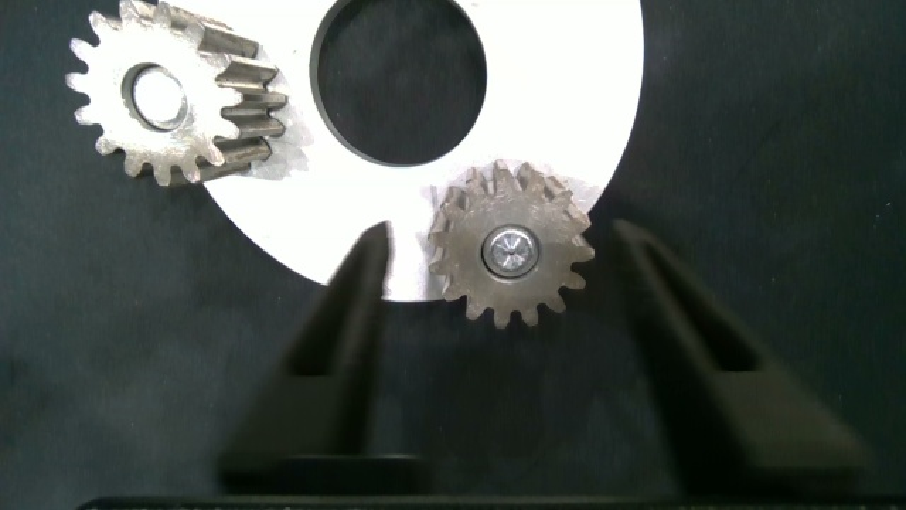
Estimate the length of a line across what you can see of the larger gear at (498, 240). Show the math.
Actual span: about 3.8 cm
Endpoints: (435, 221), (573, 264)
Apparent span = sqrt((573 - 435)^2 + (264 - 221)^2) = 145 px
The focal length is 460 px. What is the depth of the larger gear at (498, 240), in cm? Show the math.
Distance from the camera = focal length * actual span / apparent span = 460 * 3.8 / 145 = 12.1 cm
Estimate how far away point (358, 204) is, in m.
0.141
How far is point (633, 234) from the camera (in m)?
0.115
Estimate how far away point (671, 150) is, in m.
0.138
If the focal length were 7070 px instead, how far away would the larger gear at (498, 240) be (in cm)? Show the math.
Distance from the camera = focal length * actual span / apparent span = 7070 * 3.8 / 145 = 185.3 cm
